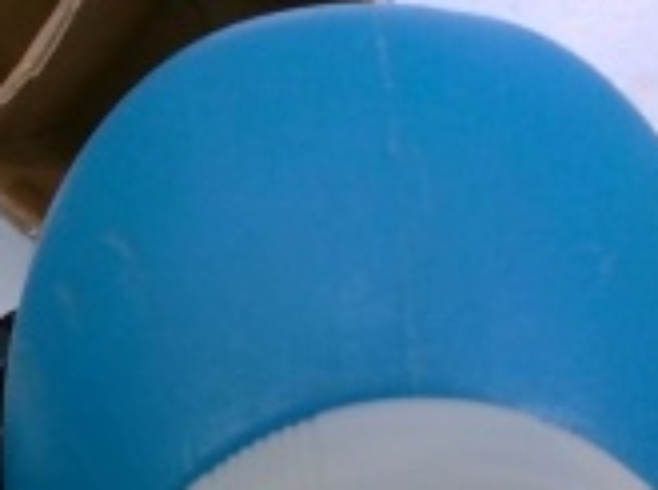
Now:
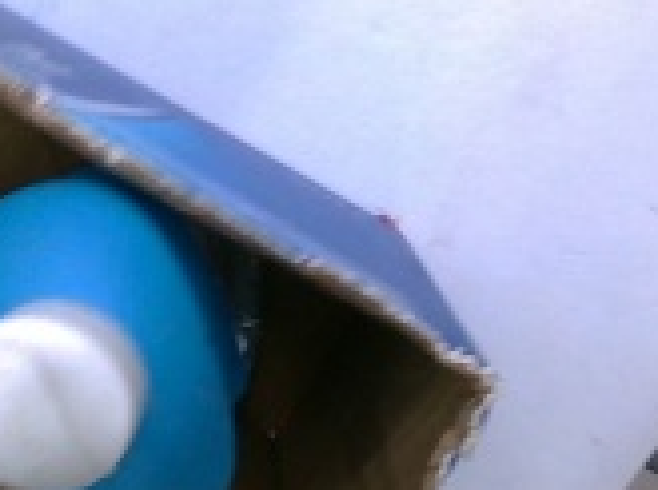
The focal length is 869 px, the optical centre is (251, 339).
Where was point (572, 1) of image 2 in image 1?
out of view
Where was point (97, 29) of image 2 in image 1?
out of view
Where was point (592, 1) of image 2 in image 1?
out of view
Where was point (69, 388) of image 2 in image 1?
hidden
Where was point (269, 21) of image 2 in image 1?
out of view
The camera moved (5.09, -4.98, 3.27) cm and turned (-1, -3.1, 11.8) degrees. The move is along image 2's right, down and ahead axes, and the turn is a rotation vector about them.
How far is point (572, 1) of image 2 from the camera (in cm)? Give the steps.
Match in image 1: out of view, so can't triangulate
Estimated depth: about 30.6 cm
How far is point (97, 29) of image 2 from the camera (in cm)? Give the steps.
Match in image 1: out of view, so can't triangulate
Estimated depth: about 31.1 cm
